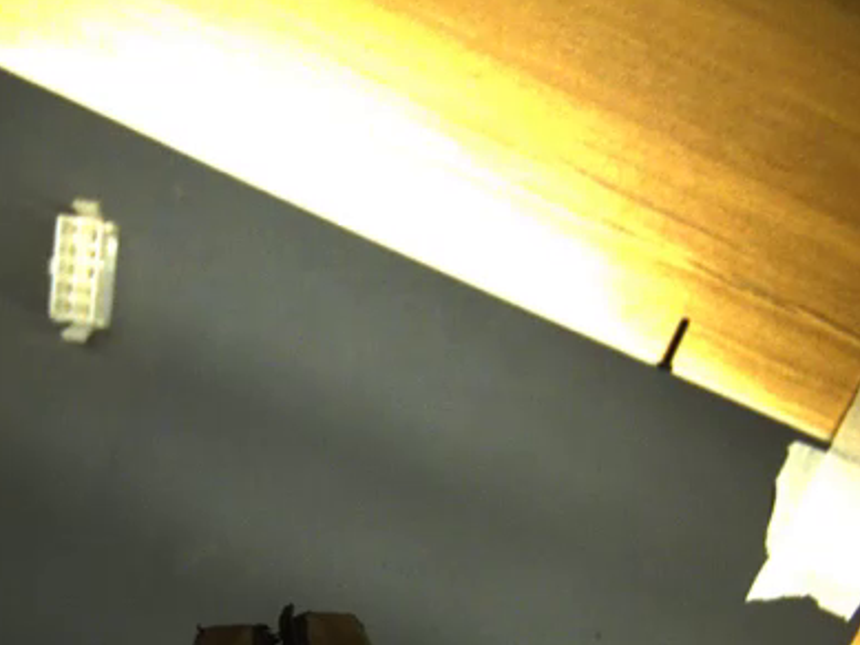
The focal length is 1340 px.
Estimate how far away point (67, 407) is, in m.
0.277
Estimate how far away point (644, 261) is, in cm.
27.7
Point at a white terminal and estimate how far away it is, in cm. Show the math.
Location: (87, 241)
Edges: (75, 343), (88, 200)
Span in pixels = √((88 − 75)² + (343 − 200)²) = 144 px
Physical span ≈ 2.9 cm
Distance = focal length × physical span ÷ span in pixels = 1340 × 2.9 ÷ 144 = 27.0 cm
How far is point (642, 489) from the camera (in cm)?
28.7
